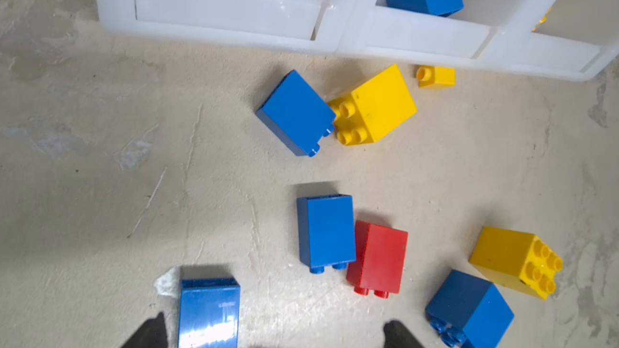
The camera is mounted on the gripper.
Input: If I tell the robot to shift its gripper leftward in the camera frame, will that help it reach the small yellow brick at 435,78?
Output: no
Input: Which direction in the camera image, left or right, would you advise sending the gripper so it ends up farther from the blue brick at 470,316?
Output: left
